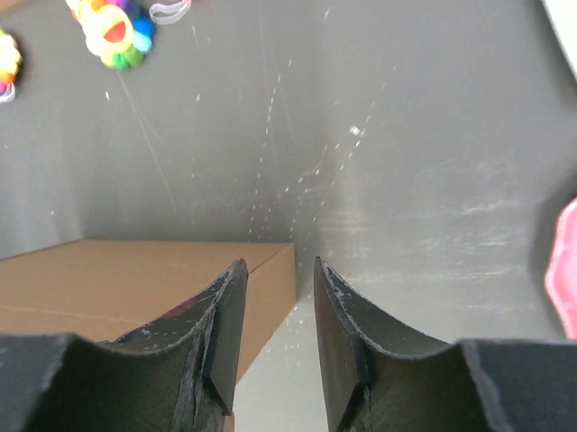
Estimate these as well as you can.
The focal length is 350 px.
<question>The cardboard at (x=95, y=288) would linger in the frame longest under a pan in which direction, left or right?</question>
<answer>left</answer>
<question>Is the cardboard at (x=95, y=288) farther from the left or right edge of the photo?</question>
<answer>right</answer>
